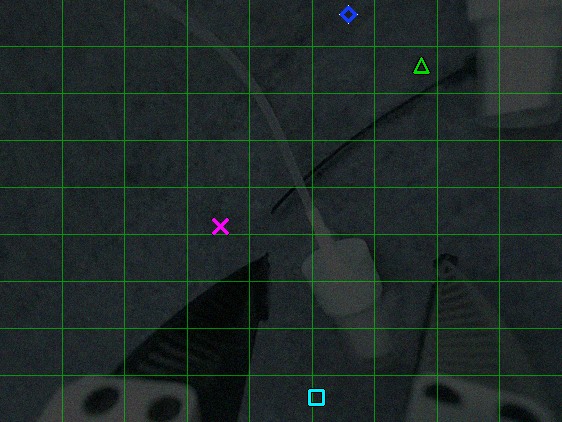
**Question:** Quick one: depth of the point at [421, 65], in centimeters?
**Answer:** 11.1 cm

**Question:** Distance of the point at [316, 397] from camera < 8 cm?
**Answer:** no

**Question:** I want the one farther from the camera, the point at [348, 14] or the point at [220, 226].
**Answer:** the point at [220, 226]

